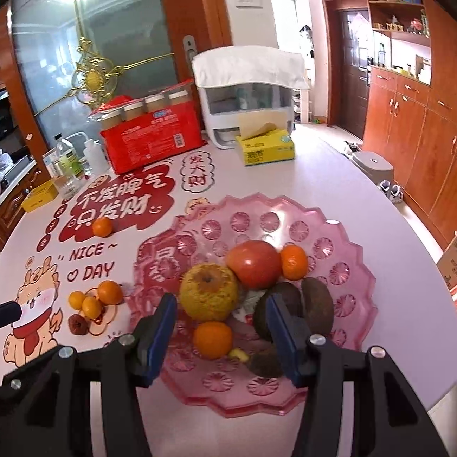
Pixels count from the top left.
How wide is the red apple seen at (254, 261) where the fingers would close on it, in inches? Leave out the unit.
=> 2.1
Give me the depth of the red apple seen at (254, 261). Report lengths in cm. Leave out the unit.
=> 24.2
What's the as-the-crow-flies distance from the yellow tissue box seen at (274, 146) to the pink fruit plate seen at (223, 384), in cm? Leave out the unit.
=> 48.6
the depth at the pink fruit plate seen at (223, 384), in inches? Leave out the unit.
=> 6.7
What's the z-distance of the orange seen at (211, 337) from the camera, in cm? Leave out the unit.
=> 19.8
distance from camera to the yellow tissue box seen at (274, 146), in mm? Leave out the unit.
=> 468
